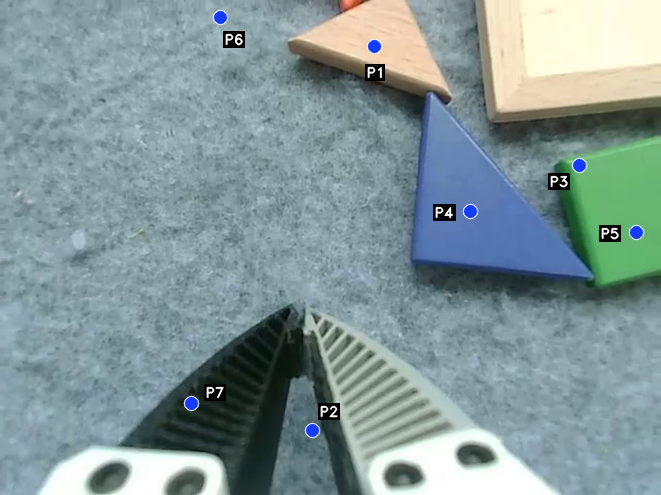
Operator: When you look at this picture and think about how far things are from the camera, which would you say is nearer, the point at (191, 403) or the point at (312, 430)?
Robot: The point at (191, 403)
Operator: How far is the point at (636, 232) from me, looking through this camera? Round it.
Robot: 5 in
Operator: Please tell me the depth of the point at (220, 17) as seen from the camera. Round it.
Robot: 6 in
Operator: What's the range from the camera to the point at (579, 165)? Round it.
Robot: 5 in
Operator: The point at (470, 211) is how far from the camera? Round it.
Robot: 5 in
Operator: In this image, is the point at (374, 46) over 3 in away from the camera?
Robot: Yes
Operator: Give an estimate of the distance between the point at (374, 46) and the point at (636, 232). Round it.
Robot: 3 in
